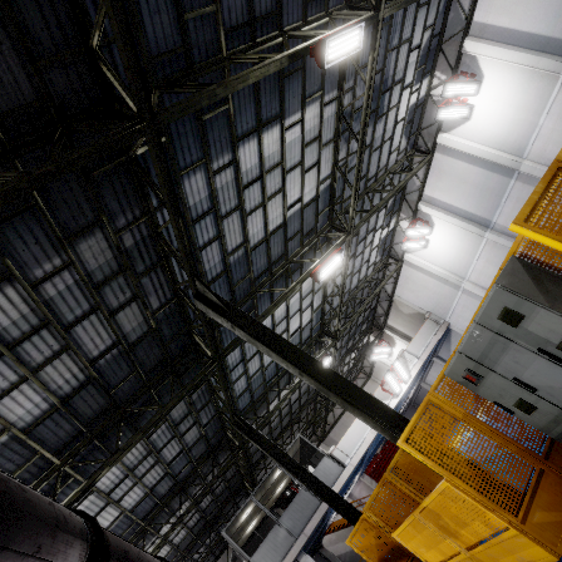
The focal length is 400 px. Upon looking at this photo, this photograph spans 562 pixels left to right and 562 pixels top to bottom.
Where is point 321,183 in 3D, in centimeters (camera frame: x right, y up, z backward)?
(152, 352, -1474)

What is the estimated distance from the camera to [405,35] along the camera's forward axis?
1475 centimetres

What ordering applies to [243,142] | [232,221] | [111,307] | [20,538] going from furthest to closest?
[232,221] → [243,142] → [111,307] → [20,538]

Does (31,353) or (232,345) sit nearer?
(31,353)

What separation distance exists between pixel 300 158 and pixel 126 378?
843 centimetres

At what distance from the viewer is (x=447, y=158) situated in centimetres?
1982

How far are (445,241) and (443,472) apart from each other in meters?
19.5

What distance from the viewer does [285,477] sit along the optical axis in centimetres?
2367

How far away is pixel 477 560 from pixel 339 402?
3434 mm

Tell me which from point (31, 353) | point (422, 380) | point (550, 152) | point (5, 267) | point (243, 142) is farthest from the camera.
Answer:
point (422, 380)

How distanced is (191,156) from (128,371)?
19.8ft

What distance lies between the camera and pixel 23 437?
9227mm

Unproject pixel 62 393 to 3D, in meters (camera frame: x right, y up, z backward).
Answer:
(-5.16, -2.68, -9.64)

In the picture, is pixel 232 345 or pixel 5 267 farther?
pixel 232 345

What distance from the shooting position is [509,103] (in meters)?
16.7

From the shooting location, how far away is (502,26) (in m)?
15.4

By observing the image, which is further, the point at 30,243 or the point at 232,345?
the point at 232,345

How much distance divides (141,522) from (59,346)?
10.7 metres

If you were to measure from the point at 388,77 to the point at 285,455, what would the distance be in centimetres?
1462

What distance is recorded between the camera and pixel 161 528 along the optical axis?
1773 centimetres

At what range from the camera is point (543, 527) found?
15.8 feet

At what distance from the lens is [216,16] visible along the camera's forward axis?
8.32 meters

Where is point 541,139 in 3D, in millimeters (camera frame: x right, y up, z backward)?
(10961, 5902, -16641)
